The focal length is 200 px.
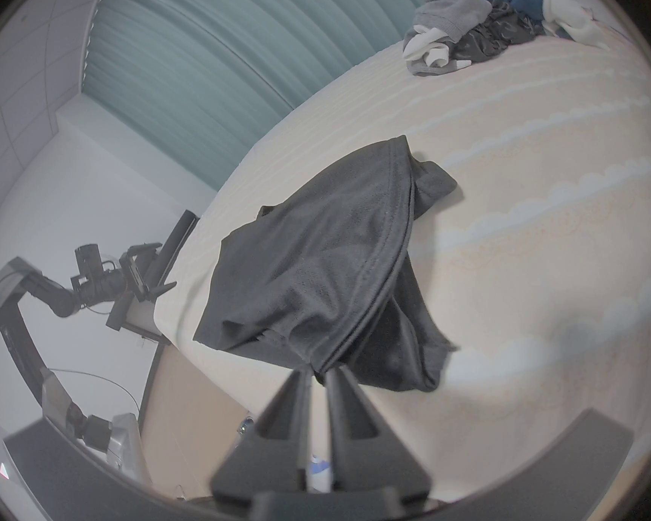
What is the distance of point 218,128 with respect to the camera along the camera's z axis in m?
1.567

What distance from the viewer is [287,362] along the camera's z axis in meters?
0.128

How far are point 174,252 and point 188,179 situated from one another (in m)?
0.958

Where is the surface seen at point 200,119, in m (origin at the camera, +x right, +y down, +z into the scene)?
(-1.213, -1.412, 1.456)

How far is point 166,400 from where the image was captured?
1319mm

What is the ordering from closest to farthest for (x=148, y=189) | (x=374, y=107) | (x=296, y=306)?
(x=296, y=306)
(x=374, y=107)
(x=148, y=189)

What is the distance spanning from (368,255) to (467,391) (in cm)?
8.6

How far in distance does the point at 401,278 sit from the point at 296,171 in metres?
0.306

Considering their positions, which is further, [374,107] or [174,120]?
[174,120]

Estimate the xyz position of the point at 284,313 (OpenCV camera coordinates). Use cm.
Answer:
(-2.8, 3.7, 13.0)

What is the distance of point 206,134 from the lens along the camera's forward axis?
5.301 ft

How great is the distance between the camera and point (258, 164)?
0.666 metres

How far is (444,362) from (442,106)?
26.4cm

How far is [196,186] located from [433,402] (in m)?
2.892

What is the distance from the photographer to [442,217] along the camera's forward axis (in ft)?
0.400

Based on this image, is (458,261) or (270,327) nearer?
(458,261)

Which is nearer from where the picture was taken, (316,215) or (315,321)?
(315,321)

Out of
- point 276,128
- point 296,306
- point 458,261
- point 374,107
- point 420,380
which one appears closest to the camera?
point 420,380

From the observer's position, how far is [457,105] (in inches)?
6.38

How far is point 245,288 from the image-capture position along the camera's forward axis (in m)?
0.195

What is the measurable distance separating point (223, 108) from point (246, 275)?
79.65 inches

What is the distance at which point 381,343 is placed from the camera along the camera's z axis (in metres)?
0.095

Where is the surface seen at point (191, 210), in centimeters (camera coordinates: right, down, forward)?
(-167.8, -64.1, 210.2)
